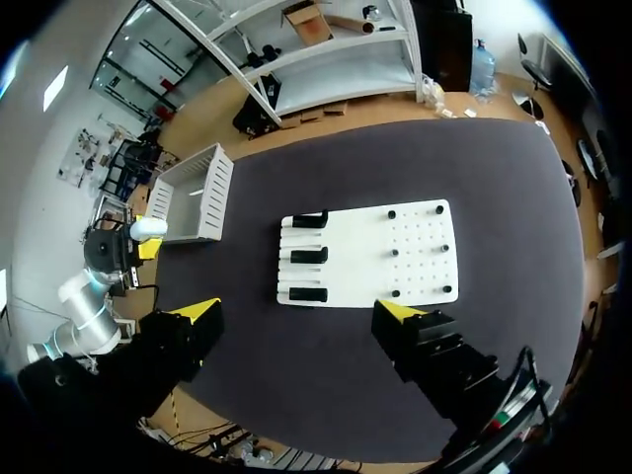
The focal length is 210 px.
From where this photo was taken, how far away is pixel [386, 65] in mm? Answer in JSON. Answer: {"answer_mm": 1146}
From where this photo was taken, how far away is pixel [183, 146] in mm? Answer in JSON. Answer: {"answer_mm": 2331}
From where this photo was taken, how far away is pixel [211, 109] in mm? Answer in JSON. Answer: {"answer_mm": 2326}
From where this photo was taken, how far away is pixel [265, 55] in mm? Answer in JSON. Answer: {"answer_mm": 973}
From where this photo was taken, how far away is pixel [207, 95] in mm? Answer in JSON. Answer: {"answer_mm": 2632}
